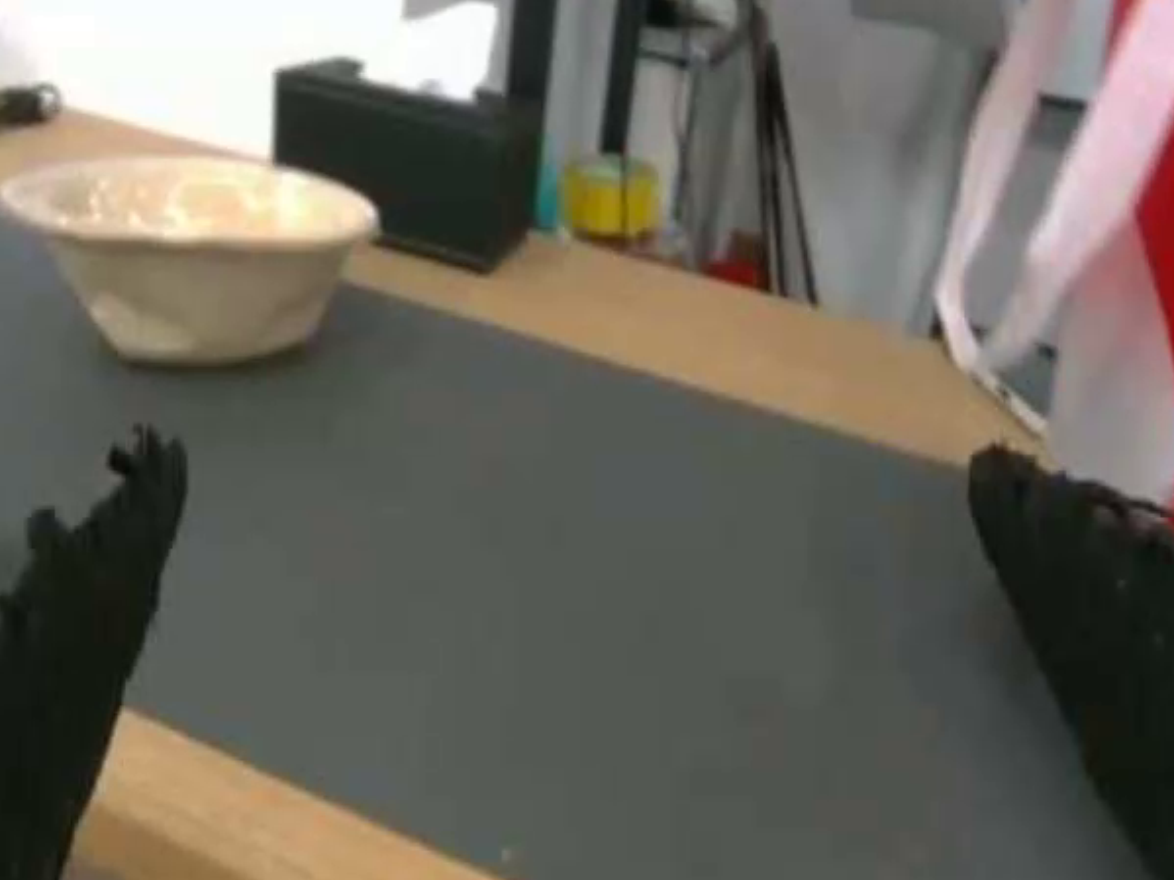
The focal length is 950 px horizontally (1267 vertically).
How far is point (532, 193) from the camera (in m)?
0.838
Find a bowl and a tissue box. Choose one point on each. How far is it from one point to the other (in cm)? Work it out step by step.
Bowl: pixel (198, 257), depth: about 49.2 cm
Tissue box: pixel (445, 169), depth: about 73.3 cm
Offset in the image plane: about 14.7 cm
Depth offset = 73.3 - 49.2 = 24.1 cm
Distance = sqrt(offset in the image plane^2 + depth offset^2) = sqrt(14.7^2 + 24.1^2) = 28.2 cm
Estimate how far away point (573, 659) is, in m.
0.397
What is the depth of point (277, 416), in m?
0.520
